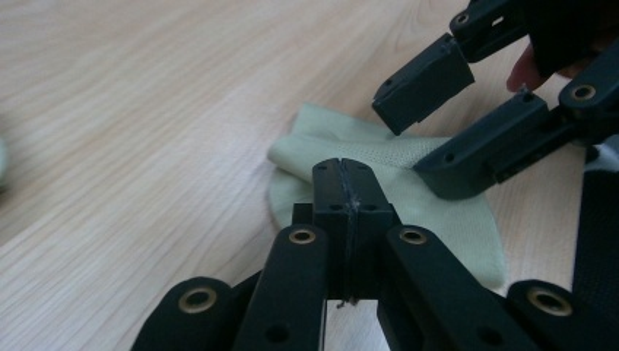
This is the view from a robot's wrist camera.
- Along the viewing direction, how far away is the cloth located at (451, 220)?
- 101 millimeters.
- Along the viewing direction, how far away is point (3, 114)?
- 141 millimeters.
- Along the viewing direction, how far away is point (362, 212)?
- 75 millimeters.
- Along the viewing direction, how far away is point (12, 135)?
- 136 millimeters.
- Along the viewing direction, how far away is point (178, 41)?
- 187 millimeters.
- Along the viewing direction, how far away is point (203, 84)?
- 170 millimeters.
